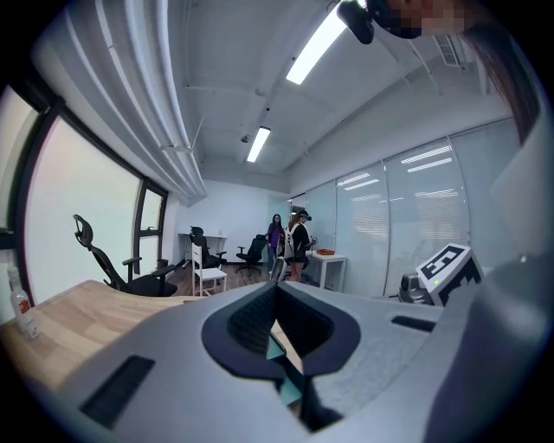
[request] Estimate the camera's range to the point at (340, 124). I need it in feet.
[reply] 8.0 feet from the camera.
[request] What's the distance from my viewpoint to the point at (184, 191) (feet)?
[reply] The point at (184, 191) sits about 8.9 feet away.
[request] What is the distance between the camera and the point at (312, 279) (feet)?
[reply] That's 10.1 feet.
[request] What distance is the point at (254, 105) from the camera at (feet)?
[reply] Close to 6.2 feet.
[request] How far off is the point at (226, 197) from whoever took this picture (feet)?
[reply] The depth is 12.4 feet.
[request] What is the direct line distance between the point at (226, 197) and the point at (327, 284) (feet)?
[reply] Estimated: 11.8 feet.
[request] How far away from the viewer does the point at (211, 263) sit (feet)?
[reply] About 7.4 feet from the camera.
